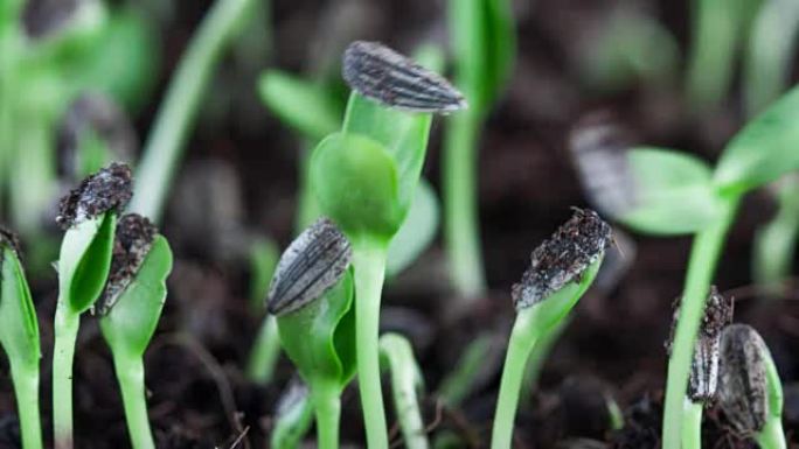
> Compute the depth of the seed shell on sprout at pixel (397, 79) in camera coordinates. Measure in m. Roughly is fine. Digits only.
0.19
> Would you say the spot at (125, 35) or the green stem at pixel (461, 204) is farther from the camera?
spot at (125, 35)
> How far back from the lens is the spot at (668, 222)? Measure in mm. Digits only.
213
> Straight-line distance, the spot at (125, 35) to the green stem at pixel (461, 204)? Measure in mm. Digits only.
81
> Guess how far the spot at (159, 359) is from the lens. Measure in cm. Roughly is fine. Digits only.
25
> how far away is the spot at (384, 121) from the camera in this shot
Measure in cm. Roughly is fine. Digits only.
20
